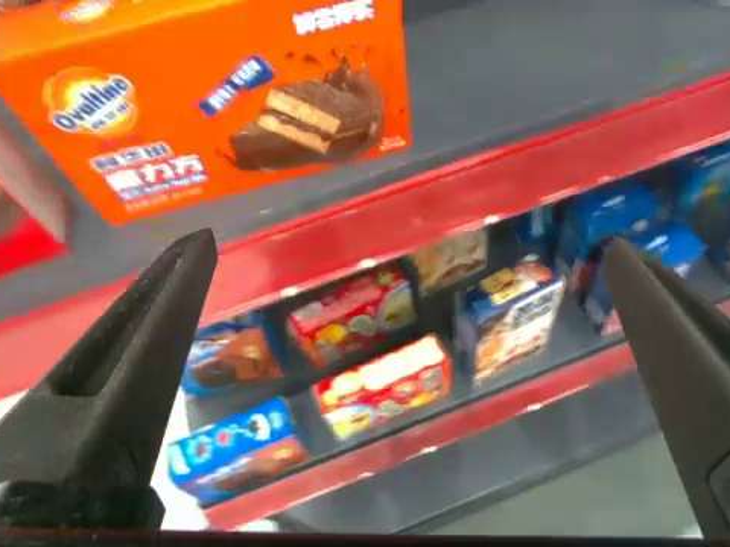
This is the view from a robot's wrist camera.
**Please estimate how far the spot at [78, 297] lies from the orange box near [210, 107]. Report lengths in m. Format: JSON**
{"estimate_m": 0.114}

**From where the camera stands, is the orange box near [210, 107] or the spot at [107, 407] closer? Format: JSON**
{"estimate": "spot at [107, 407]"}

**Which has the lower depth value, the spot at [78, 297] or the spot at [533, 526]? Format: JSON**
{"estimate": "spot at [78, 297]"}

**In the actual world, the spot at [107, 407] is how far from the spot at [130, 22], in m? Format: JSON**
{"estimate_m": 0.179}

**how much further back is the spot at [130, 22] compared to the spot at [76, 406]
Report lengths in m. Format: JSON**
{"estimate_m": 0.122}

